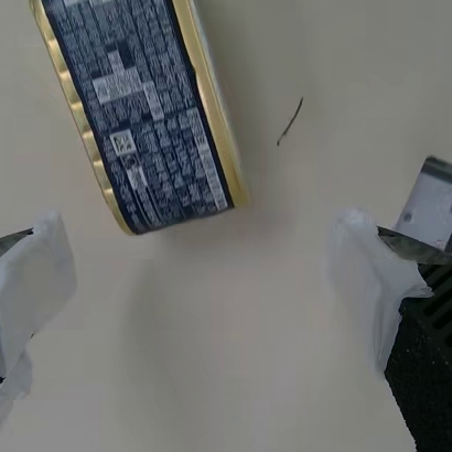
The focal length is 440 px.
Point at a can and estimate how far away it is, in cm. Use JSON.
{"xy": [141, 99], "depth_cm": 13.9}
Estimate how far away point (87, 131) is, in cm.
14.3
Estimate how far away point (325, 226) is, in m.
0.208
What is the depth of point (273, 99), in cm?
19.0
